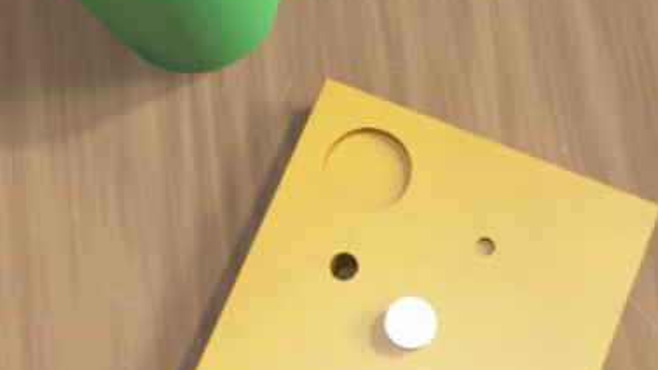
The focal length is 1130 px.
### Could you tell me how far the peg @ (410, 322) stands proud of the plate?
0.9 cm

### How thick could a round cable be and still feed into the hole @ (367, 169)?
2.7 cm

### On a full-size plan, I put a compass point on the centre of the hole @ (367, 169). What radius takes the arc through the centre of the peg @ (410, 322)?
4.9 cm

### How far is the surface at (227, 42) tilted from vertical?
8 deg

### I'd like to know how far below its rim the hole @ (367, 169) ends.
0.5 cm

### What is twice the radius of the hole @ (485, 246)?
0.6 cm

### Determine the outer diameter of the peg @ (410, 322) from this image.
1.4 cm

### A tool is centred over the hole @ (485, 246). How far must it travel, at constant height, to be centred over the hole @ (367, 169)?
4.2 cm

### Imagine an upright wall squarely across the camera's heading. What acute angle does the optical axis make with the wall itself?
17 deg

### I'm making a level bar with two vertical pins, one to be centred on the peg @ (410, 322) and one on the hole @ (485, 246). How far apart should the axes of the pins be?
3.2 cm

